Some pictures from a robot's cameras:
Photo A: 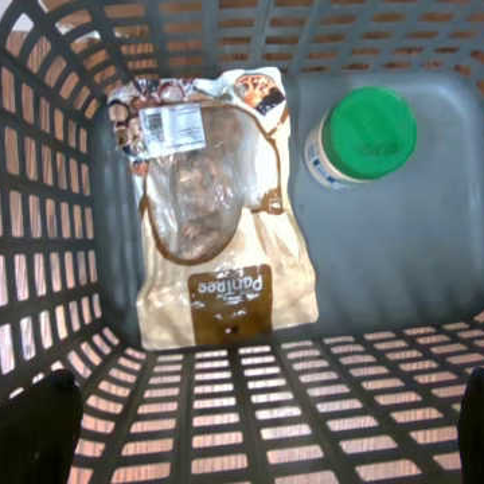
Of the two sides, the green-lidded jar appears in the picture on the right.
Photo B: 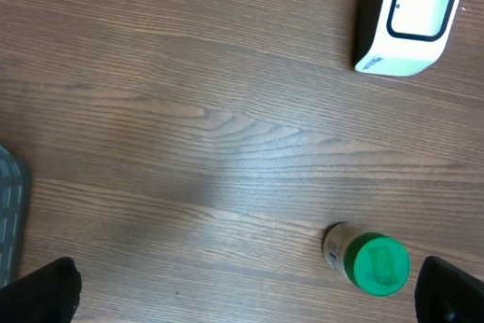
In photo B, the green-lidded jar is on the right.
